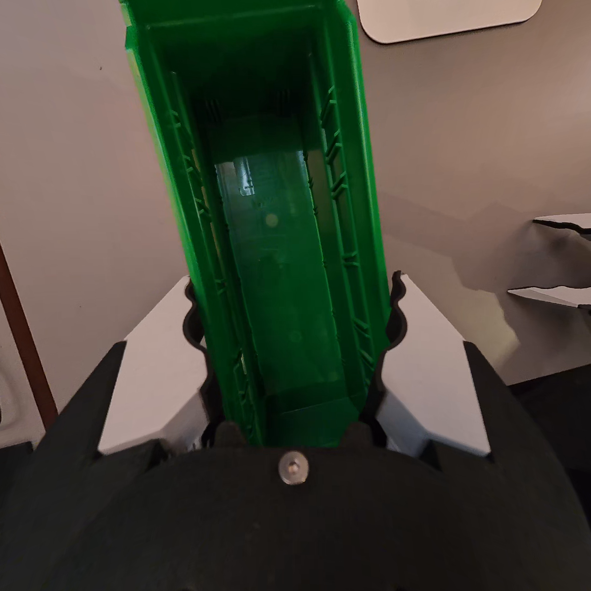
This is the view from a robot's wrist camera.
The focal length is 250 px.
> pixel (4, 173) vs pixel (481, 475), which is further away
pixel (4, 173)
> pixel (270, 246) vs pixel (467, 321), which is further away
pixel (467, 321)
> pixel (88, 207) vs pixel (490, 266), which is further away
pixel (490, 266)
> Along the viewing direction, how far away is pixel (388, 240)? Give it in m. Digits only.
0.312
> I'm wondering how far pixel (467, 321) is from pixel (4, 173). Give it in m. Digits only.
0.571
